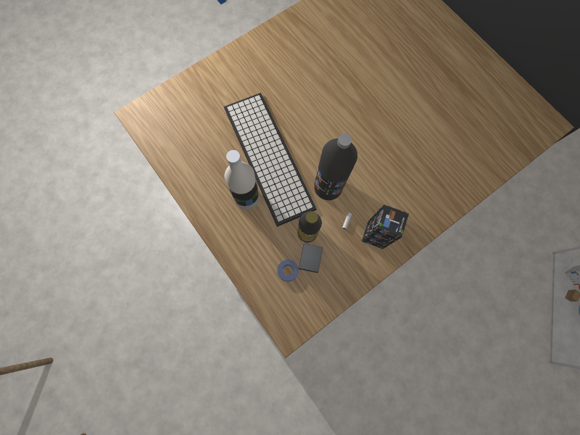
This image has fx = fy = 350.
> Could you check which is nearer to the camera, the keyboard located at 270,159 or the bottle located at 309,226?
bottle
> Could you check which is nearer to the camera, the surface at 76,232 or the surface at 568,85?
surface at 568,85
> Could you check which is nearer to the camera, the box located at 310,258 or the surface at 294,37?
box located at 310,258
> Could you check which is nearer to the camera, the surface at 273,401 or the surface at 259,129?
surface at 259,129
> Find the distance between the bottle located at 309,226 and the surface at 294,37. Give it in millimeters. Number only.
728
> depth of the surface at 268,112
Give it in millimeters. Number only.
1133
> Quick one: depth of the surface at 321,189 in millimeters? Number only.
1011
